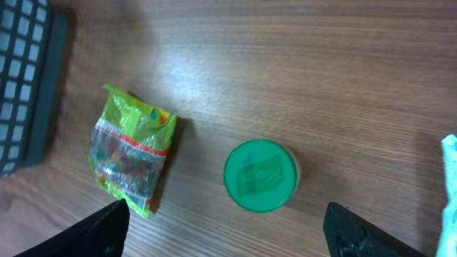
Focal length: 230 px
With respect to the gripper tips, the lateral displacement of the green packet at [133, 128] is fourteen centimetres to the left.
The distance from the fingertips to the green lid is twelve centimetres.
Moving straight along its axis, the tool tip reaches the level of the green packet at [133, 128] after twenty-four centimetres.
